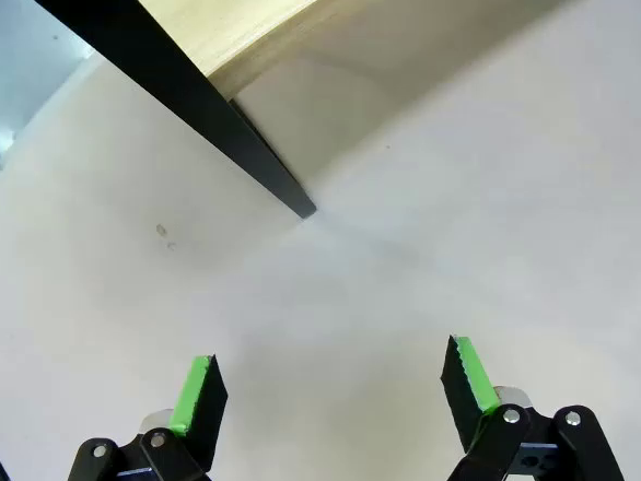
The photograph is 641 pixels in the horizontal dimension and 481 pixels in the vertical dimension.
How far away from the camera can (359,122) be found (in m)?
0.251

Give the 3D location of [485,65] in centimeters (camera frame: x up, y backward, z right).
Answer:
(12.7, -24.8, 11.7)

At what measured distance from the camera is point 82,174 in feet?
0.888

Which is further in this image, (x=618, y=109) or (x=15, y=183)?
(x=15, y=183)

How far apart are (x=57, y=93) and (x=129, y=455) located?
0.335 metres

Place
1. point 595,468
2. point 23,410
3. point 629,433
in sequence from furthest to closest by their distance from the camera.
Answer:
point 23,410 > point 629,433 > point 595,468

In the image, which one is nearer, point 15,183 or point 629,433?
point 629,433

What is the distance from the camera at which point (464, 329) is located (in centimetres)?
23.0

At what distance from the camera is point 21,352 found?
25.8 cm

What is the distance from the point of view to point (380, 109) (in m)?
0.251

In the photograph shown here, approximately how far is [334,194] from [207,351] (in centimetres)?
13.2

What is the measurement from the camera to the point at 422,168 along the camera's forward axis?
0.244 meters

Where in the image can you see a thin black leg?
(260, 159)

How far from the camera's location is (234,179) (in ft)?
0.840

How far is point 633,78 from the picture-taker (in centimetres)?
23.4

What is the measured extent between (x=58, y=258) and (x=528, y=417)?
1.044 ft

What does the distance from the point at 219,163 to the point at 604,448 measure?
10.08 inches

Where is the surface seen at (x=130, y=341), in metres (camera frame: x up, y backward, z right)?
(-0.070, -0.251, -0.134)
